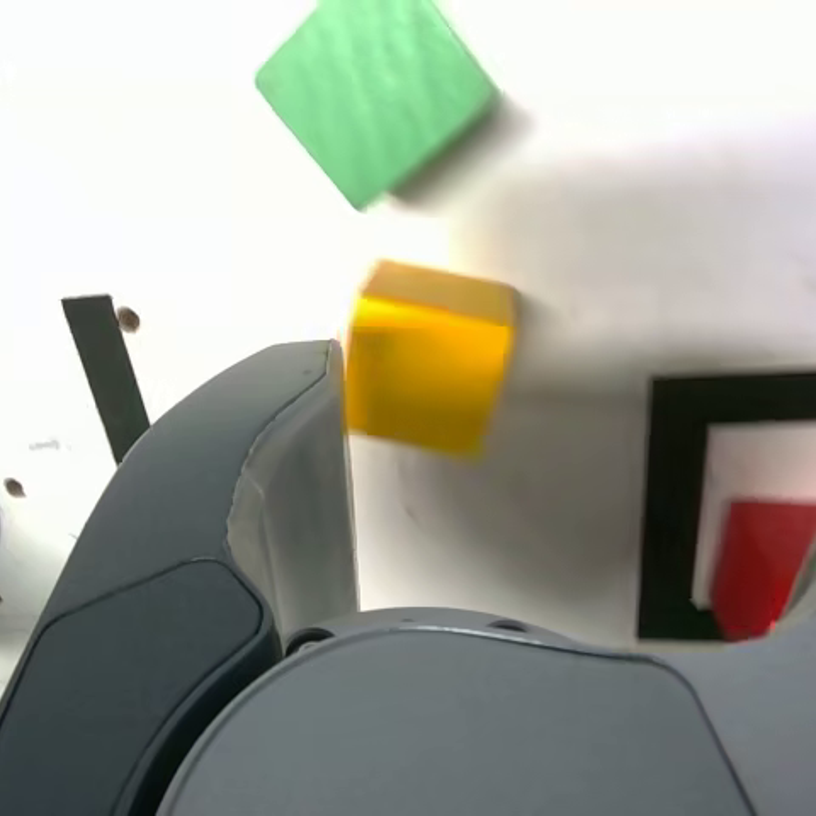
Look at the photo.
Prompt: Tell which is farther away: the red cube at (765, 563) or the green cube at (378, 94).
Response: red cube

Prompt: Compared to 3 inches, is the yellow cube at (429, 379) wider? (yes/no)
Response: no

Prompt: I want to know how far the green cube at (378, 94) is from the yellow cube at (429, 379). [inches]
Response: 3

